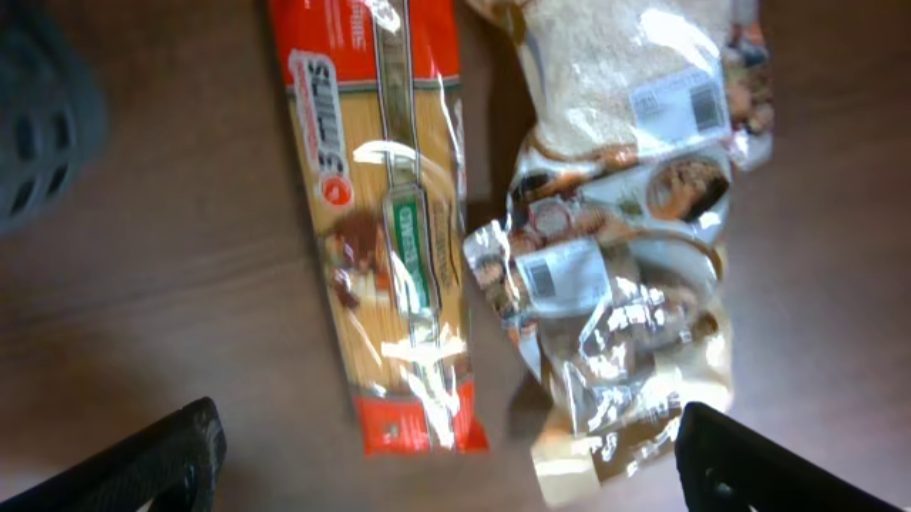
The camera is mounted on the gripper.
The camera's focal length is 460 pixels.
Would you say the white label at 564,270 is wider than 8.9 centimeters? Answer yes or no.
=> no
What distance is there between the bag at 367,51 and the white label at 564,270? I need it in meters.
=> As the crow flies, the bag at 367,51 to the white label at 564,270 is 0.159 meters.
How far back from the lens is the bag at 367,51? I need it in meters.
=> The camera is separated from the bag at 367,51 by 0.210 meters.
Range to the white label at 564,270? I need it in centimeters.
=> The white label at 564,270 sits 27.3 centimeters from the camera.
